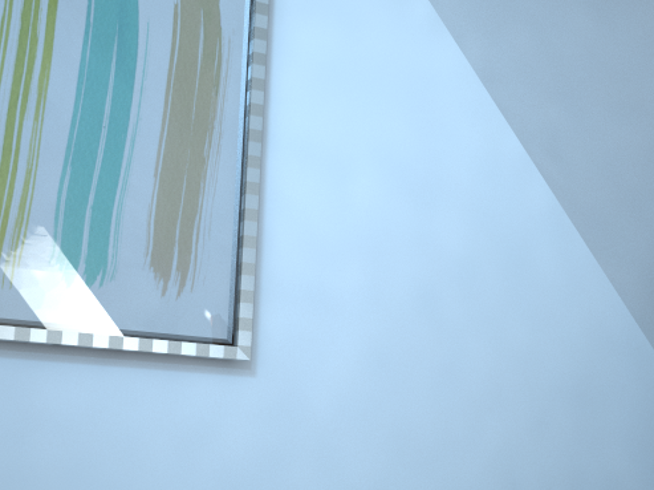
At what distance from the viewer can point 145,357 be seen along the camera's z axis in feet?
9.72

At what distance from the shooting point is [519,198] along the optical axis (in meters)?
3.54

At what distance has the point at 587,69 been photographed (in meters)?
3.19

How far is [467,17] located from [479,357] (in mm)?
995

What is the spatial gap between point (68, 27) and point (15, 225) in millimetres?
522

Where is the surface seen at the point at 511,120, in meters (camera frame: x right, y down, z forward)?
(0.56, -0.38, 3.55)

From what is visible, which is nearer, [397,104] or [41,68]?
[41,68]

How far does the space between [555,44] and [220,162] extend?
3.20ft

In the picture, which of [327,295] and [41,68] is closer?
[41,68]

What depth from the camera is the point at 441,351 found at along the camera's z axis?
3.32 m

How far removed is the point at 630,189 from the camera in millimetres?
3320

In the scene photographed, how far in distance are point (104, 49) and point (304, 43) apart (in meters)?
0.58

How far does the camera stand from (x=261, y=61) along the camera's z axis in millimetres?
3216

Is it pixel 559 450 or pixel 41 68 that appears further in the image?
pixel 559 450

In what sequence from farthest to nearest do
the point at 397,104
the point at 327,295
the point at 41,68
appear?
the point at 397,104 > the point at 327,295 > the point at 41,68

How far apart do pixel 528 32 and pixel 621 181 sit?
50 centimetres

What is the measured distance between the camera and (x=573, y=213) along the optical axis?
11.7ft

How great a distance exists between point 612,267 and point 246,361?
1.22m

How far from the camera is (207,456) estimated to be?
2980mm

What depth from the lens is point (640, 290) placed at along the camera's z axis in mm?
3537

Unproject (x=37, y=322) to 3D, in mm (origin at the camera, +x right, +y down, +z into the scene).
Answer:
(-672, 181, 2840)

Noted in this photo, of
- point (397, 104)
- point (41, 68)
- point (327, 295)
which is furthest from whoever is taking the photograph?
point (397, 104)

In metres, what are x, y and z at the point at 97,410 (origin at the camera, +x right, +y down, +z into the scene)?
(-0.55, 0.40, 2.89)
